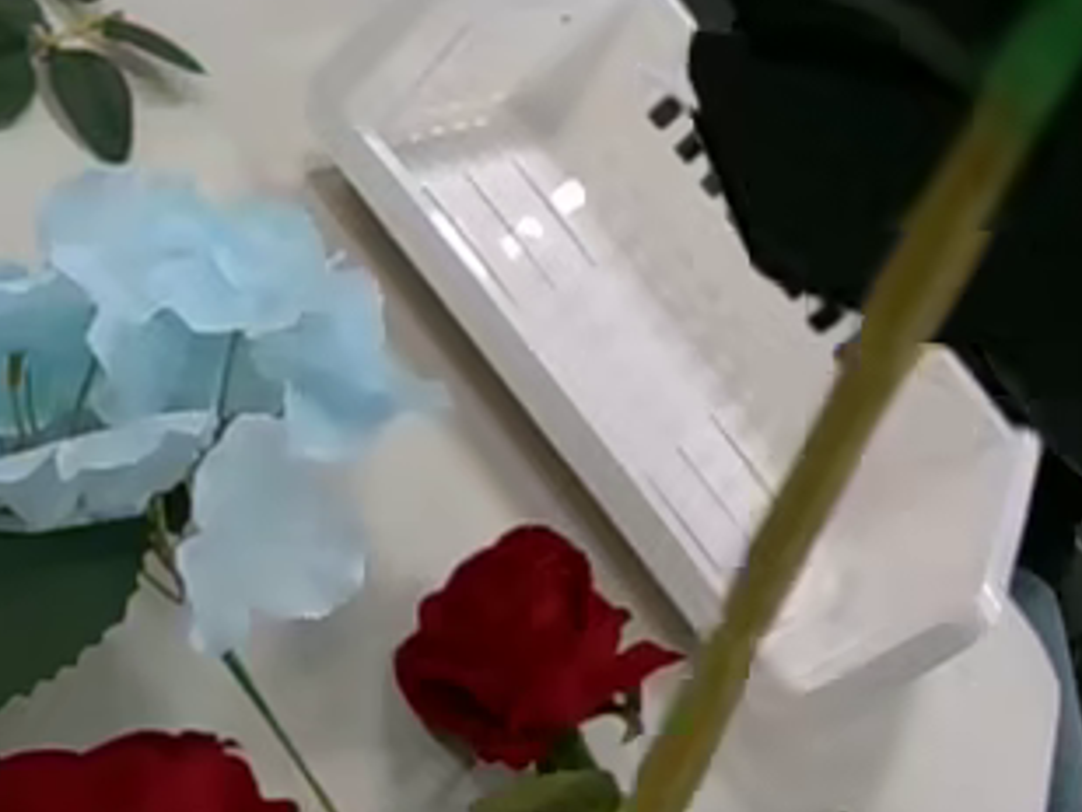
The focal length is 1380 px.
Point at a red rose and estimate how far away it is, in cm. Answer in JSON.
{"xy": [519, 645], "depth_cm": 44.0}
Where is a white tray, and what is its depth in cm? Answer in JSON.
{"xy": [541, 148], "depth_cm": 80.2}
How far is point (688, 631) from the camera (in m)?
0.620
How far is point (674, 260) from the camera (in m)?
0.809
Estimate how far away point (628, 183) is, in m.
0.817
